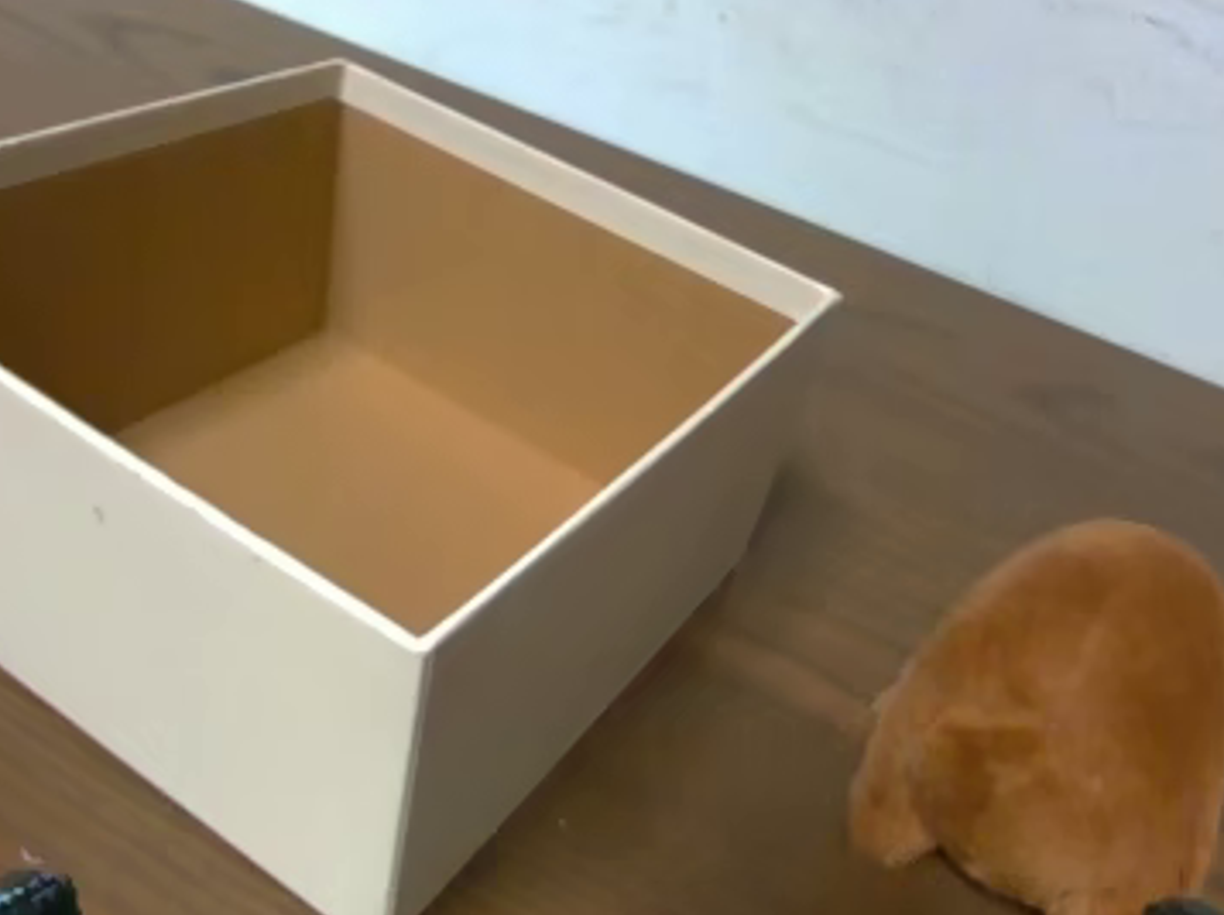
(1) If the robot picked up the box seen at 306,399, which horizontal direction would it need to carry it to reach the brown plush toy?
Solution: right
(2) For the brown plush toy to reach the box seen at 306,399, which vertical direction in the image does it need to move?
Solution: up
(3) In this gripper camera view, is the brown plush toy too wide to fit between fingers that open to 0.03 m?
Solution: yes
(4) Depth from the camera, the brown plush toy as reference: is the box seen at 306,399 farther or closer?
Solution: farther
